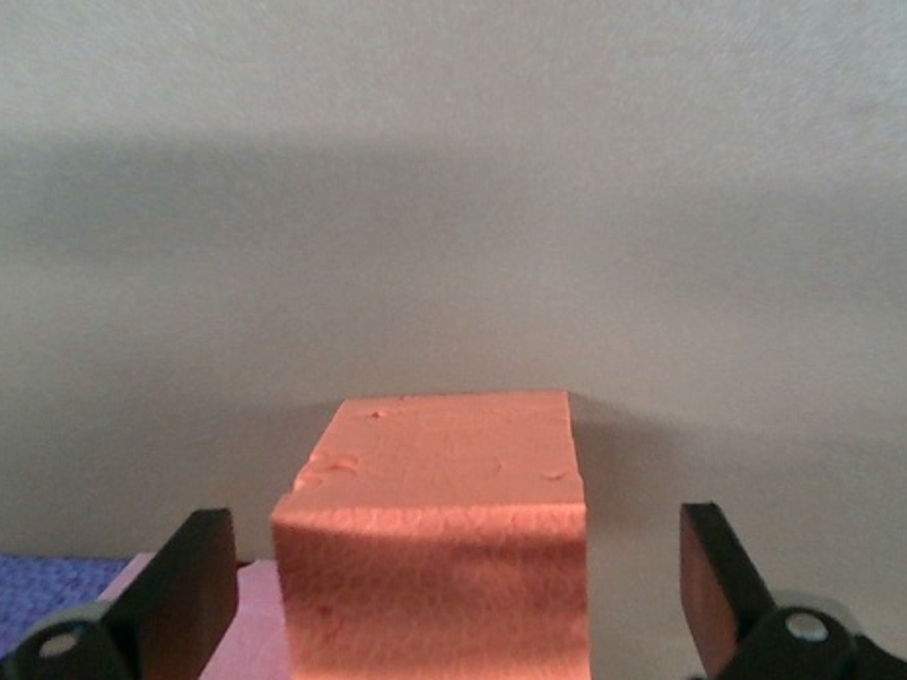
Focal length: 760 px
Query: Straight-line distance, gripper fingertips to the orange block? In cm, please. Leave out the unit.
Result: 3.3
